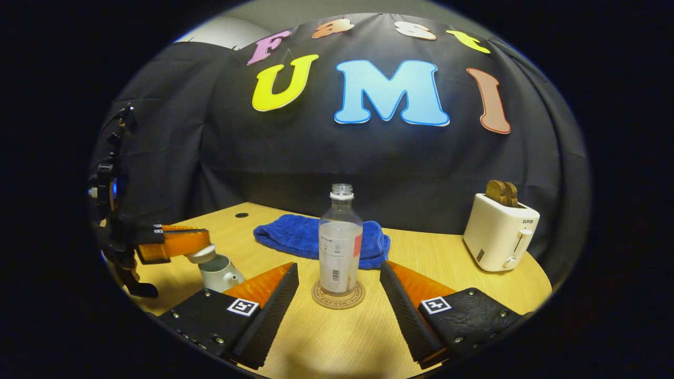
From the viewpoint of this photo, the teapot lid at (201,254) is 167mm away.
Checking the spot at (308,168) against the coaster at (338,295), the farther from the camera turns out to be the spot at (308,168).
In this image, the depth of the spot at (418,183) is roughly 479mm.
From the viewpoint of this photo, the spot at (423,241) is 435mm away.
